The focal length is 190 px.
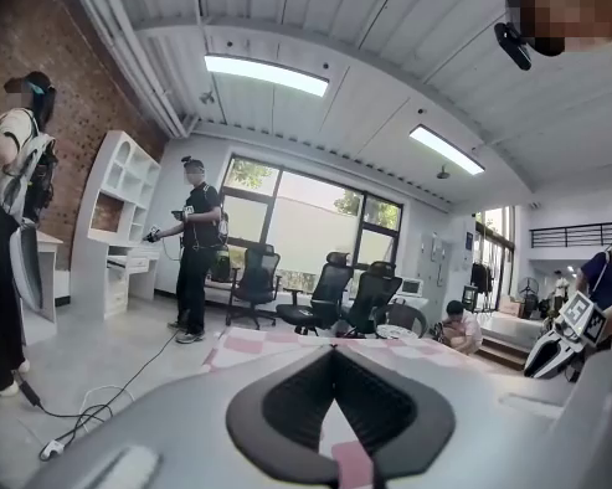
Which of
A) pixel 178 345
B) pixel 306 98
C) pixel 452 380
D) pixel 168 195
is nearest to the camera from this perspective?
pixel 452 380

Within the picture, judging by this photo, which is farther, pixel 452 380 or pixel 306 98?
pixel 306 98

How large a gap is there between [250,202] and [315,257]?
153.7 cm

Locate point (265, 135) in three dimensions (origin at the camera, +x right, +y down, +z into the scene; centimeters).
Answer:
(-74.0, -184.7, 300.0)

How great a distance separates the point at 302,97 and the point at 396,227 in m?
3.097

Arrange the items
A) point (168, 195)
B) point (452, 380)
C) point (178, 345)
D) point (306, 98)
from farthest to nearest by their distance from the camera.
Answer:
point (168, 195) > point (306, 98) > point (178, 345) > point (452, 380)

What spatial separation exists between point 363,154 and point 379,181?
26.17 inches

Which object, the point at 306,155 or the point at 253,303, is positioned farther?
the point at 306,155

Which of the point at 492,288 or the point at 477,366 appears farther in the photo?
the point at 492,288

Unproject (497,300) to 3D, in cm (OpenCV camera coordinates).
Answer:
(643.0, 191.2, 421.5)

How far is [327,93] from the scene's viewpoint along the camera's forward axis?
6.295 feet

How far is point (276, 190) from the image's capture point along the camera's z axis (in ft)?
11.032

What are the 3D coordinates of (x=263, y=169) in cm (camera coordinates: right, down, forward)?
(-79.5, -137.4, 336.0)

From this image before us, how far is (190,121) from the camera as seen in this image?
269.2 centimetres

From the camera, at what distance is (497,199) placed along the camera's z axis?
2.500 m

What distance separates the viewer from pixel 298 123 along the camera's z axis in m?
2.612

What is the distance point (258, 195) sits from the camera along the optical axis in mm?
3327

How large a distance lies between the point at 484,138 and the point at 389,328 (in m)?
2.580

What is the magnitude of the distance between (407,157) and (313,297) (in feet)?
8.757

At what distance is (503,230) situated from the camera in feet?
14.400

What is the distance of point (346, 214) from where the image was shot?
362.7cm

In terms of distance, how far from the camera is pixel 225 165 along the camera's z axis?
10.014 feet

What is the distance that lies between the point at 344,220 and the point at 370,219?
1.931 ft
